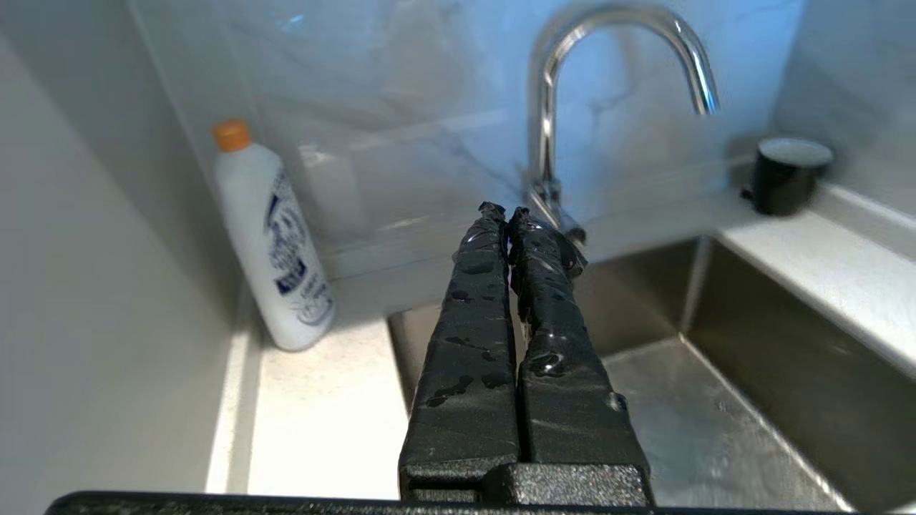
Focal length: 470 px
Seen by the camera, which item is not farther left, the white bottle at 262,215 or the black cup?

the black cup

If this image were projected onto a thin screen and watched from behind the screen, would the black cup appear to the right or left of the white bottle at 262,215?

left

